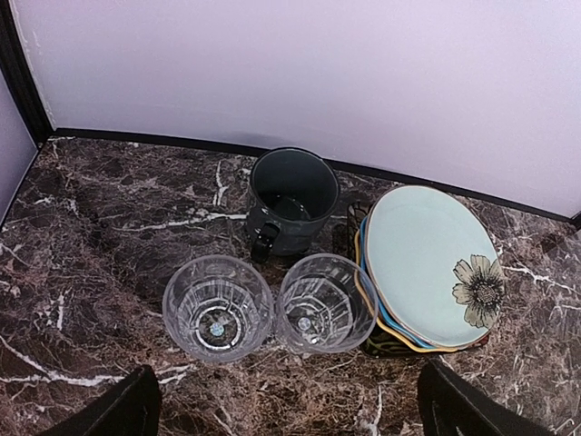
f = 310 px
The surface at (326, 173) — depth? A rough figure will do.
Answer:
~32 cm
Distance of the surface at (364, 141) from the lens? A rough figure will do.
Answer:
~43 cm
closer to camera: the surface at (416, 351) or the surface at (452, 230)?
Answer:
The surface at (416, 351)
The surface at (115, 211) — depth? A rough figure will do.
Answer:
~34 cm
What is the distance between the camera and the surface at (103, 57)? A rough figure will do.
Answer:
~31 cm
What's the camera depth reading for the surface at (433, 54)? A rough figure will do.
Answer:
~30 cm
